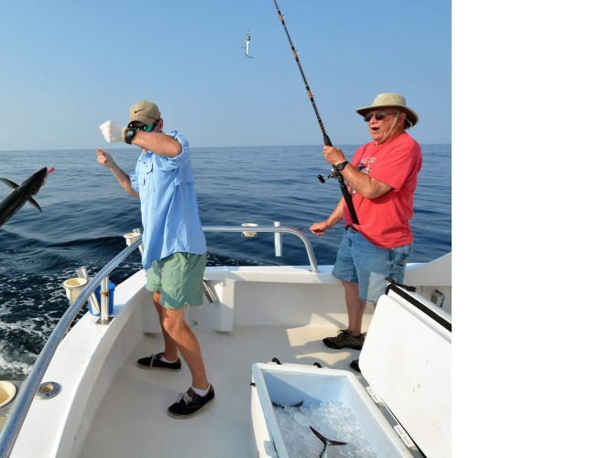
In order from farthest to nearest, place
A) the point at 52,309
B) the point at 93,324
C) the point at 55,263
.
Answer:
the point at 55,263 > the point at 52,309 > the point at 93,324

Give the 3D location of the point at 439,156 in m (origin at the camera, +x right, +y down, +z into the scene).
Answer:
(7.77, -4.51, 38.57)

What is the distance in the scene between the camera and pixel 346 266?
351 cm

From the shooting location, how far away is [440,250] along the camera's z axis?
9.33 meters

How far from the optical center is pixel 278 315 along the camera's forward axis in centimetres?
394

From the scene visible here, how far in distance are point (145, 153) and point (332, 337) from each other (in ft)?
6.36

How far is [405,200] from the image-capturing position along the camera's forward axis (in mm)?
3134

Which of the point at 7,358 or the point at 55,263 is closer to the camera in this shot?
the point at 7,358

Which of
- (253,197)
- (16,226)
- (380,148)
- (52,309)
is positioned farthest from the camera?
(253,197)

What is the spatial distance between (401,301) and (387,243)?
1.08 metres

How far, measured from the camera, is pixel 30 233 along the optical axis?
8.72 metres

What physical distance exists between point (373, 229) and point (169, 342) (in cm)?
123

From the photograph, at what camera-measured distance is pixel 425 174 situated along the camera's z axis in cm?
2142

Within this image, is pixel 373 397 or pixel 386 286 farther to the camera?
pixel 386 286

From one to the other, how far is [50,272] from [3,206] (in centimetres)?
482

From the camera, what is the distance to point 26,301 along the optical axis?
5.52 metres

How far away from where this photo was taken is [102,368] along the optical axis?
2609 mm

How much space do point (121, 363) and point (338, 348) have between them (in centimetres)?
136

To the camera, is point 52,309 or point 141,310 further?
point 52,309

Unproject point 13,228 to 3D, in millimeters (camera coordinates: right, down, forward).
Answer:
(-5184, -9, 9016)

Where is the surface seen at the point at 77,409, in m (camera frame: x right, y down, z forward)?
(-0.84, 0.71, 1.95)

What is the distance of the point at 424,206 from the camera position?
13.3m

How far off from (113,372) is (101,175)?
15.9 metres
